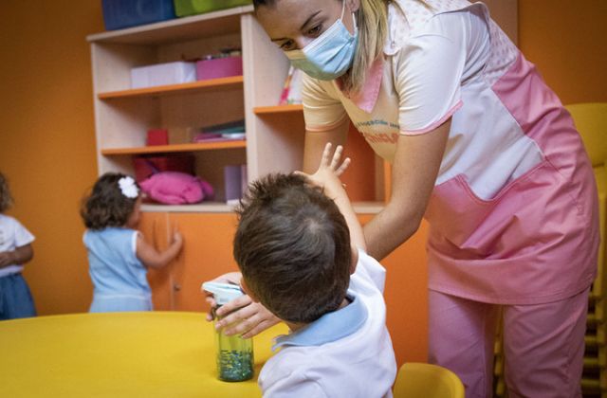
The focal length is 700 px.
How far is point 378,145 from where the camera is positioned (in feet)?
4.67

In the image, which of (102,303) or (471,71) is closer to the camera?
(471,71)

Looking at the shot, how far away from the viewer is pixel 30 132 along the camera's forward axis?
4.16m

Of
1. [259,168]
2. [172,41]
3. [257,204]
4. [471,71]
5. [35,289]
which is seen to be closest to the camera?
[257,204]

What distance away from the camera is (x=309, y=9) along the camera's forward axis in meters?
1.19

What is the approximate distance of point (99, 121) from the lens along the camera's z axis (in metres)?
3.34

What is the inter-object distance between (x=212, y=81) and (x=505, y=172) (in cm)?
186

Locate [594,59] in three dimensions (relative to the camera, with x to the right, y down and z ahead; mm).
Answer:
(1077, -519, 2592)

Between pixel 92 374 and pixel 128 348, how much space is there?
0.17 metres

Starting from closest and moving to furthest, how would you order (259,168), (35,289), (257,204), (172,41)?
(257,204) < (259,168) < (172,41) < (35,289)

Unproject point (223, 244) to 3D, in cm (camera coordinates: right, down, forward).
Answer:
(-34, 20, 301)

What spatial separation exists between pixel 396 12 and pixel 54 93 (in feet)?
10.6

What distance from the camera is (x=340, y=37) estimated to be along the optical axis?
123 centimetres

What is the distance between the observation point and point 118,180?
314cm

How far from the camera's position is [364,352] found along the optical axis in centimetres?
90

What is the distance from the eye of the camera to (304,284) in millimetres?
885

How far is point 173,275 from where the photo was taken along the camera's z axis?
3172 mm

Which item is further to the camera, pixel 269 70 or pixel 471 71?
pixel 269 70

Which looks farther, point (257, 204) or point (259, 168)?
point (259, 168)

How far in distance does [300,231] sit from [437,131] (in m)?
0.41

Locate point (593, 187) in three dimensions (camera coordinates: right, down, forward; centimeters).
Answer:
(56, -2, 136)

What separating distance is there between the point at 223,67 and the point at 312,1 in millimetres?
1904

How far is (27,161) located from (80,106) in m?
0.54
